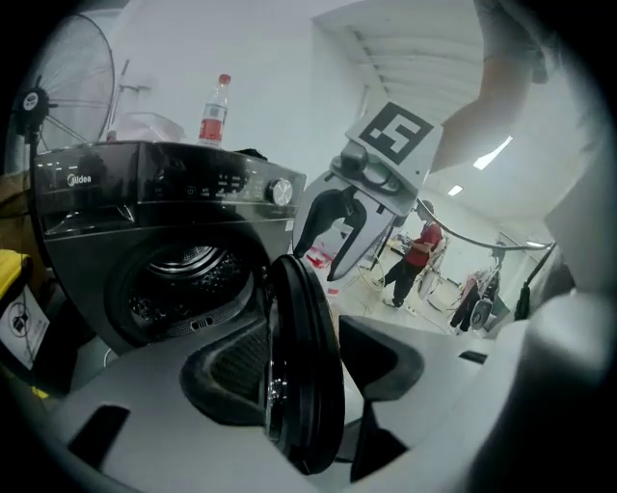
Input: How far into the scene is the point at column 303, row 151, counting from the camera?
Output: 120.5 centimeters
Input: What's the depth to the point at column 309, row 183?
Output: 148.4 centimeters
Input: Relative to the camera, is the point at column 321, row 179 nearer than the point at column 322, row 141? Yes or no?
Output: yes
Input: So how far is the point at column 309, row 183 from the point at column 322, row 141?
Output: 46.2 centimeters
